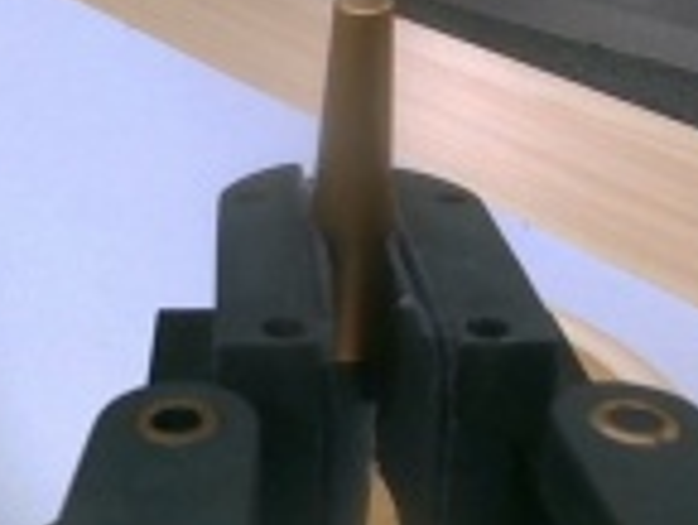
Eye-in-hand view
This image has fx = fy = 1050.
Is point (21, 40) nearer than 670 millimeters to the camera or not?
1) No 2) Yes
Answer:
2)
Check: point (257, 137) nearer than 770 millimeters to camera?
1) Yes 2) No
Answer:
1)
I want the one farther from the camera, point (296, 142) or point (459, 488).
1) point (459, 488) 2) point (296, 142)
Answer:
2)
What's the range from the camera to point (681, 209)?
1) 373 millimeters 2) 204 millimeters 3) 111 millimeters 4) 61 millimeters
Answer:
1)
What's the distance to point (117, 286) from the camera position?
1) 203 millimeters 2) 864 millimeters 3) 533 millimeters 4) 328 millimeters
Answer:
4)
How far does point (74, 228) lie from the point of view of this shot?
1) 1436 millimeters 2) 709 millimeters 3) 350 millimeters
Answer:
3)
